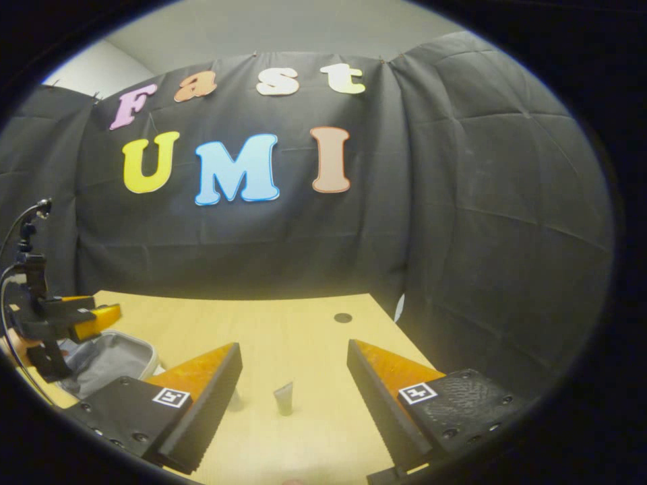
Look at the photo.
Euclidean distance the small tube at <284, 397> to pixel <269, 168> = 78.7 centimetres
the table at <279, 330> vs the small tube at <284, 397> depth delta = 32.3 centimetres
farther one between pixel <257, 418> and pixel <301, 201> = pixel <301, 201>
